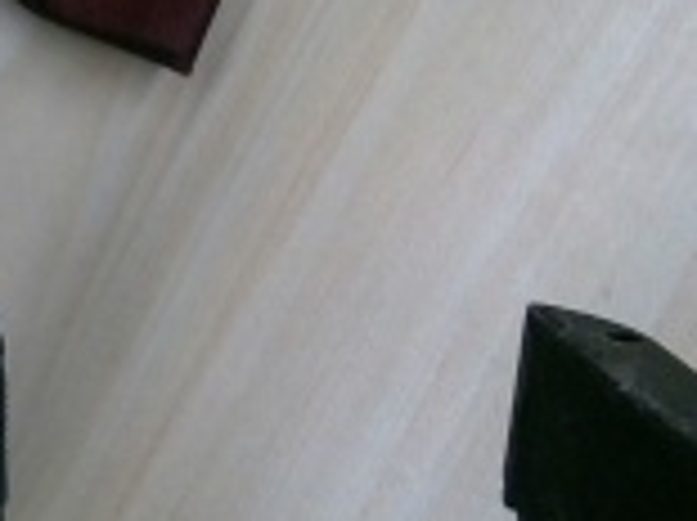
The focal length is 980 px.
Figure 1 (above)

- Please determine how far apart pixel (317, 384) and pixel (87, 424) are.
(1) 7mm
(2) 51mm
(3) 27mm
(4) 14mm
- (2)
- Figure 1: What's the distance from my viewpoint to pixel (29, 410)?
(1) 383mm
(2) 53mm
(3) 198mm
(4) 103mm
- (3)
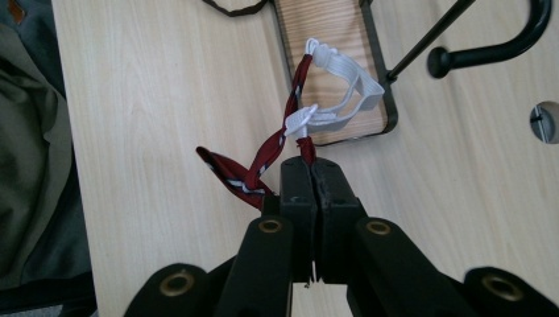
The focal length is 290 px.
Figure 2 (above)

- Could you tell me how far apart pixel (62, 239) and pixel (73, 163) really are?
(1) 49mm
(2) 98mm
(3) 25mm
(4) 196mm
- (2)
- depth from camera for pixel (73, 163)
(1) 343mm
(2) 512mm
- (1)
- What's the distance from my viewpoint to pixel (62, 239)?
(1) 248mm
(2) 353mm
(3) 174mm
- (2)
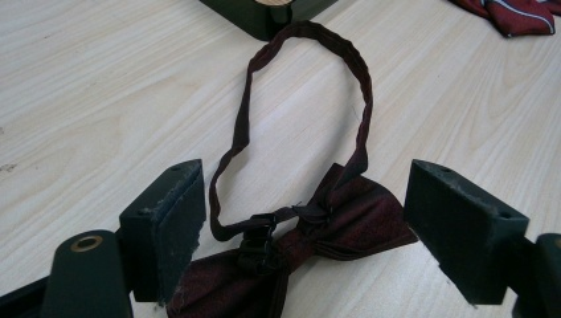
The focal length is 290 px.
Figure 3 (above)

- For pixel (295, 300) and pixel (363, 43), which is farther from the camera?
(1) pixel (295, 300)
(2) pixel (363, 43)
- (2)
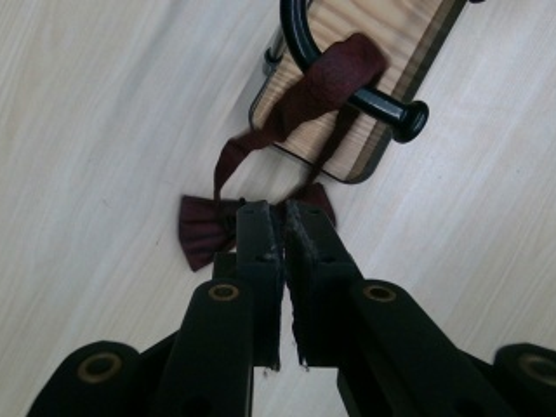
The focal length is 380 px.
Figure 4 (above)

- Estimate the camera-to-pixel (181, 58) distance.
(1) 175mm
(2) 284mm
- (2)
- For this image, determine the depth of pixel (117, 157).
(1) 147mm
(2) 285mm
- (2)
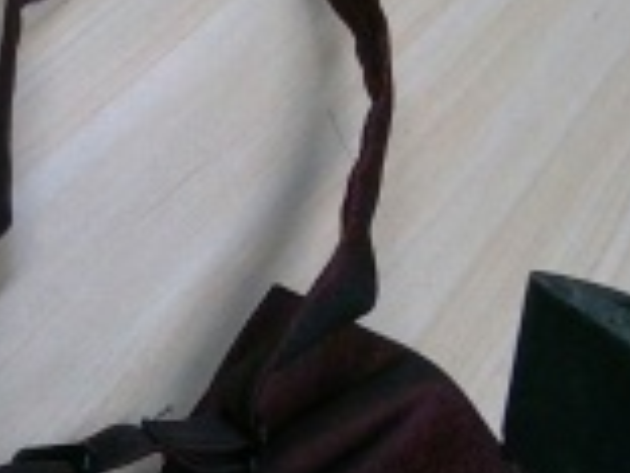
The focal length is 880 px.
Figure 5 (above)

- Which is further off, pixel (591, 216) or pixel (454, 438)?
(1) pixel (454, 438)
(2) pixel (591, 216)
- (2)
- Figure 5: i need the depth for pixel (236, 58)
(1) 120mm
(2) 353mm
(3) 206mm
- (3)
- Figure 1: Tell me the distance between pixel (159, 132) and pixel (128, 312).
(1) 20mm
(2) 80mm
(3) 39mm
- (3)
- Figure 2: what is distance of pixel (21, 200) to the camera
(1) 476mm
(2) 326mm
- (2)
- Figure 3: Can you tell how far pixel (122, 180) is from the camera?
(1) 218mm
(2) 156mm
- (2)
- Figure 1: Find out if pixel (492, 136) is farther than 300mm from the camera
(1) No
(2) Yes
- (1)
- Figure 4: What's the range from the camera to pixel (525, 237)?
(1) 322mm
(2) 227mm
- (1)
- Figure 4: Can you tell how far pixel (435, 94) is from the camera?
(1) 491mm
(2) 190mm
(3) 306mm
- (3)
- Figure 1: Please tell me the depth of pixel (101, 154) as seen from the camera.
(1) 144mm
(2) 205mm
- (2)
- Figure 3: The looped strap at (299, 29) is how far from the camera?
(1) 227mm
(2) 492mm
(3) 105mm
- (1)
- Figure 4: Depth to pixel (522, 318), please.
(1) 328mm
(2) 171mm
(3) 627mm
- (1)
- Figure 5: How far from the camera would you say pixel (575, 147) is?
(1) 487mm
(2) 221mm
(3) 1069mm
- (2)
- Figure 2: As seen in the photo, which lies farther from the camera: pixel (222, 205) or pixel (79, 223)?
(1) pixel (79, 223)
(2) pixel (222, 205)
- (1)
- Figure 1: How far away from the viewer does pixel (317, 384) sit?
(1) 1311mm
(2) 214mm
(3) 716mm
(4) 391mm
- (2)
